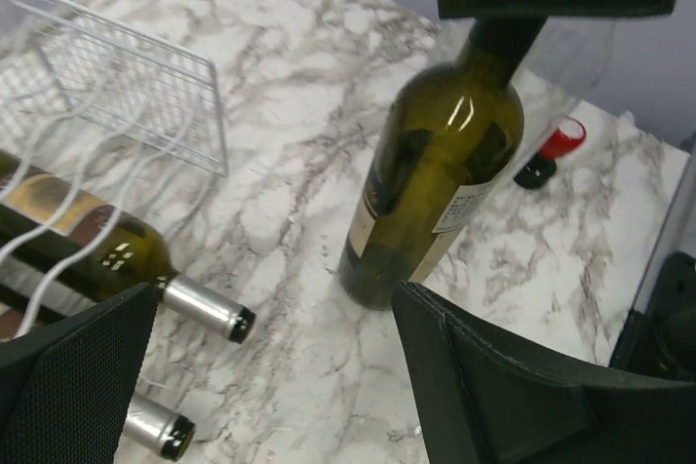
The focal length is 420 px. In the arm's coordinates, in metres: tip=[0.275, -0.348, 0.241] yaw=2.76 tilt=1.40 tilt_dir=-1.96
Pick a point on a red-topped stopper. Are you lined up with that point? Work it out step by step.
Red-topped stopper: at (568, 136)
Where the gripper would land if it went straight down: (265, 401)
Offset right in the image: about 0.278 m
Offset up in the image: about 0.224 m
Image right, in the arm's axes = (cos(yaw), sin(yaw)) = (cos(2.76), sin(2.76)) = (-0.928, 0.372)
Image up, in the arm's axes = (-sin(yaw), cos(yaw)) = (-0.372, -0.928)
Move = offset right * image right + offset up * image up = 0.278 * (-0.928, 0.372) + 0.224 * (-0.372, -0.928) = (-0.341, -0.104) m
Goal = tip + move = (0.275, -0.348) + (-0.341, -0.104) = (-0.066, -0.452) m
Length of the move = sqrt((-0.341)^2 + (-0.104)^2) = 0.357 m
Lined up (within 0.02 m)? 0.357 >= 0.02, so no
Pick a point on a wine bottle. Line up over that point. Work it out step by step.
Wine bottle: at (453, 127)
Where the gripper would land if it went straight down: (265, 401)
Offset right in the image: about 0.087 m
Offset up in the image: about 0.094 m
Image right, in the arm's axes = (cos(yaw), sin(yaw)) = (cos(2.76), sin(2.76)) = (-0.928, 0.372)
Image up, in the arm's axes = (-sin(yaw), cos(yaw)) = (-0.372, -0.928)
Move = offset right * image right + offset up * image up = 0.087 * (-0.928, 0.372) + 0.094 * (-0.372, -0.928) = (-0.116, -0.055) m
Goal = tip + move = (0.275, -0.348) + (-0.116, -0.055) = (0.159, -0.403) m
Length of the move = sqrt((-0.116)^2 + (-0.055)^2) = 0.128 m
Lined up before moving (within 0.02 m)? 0.128 >= 0.02, so no
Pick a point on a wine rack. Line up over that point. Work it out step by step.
Wine rack: at (74, 92)
Where the gripper would land if it went straight down: (265, 401)
Offset right in the image: about -0.228 m
Offset up in the image: about 0.328 m
Image right, in the arm's axes = (cos(yaw), sin(yaw)) = (cos(2.76), sin(2.76)) = (-0.928, 0.372)
Image up, in the arm's axes = (-sin(yaw), cos(yaw)) = (-0.372, -0.928)
Move = offset right * image right + offset up * image up = -0.228 * (-0.928, 0.372) + 0.328 * (-0.372, -0.928) = (0.090, -0.389) m
Goal = tip + move = (0.275, -0.348) + (0.090, -0.389) = (0.365, -0.737) m
Length of the move = sqrt(0.090^2 + (-0.389)^2) = 0.399 m
Lined up before moving (within 0.02 m)? 0.399 >= 0.02, so no
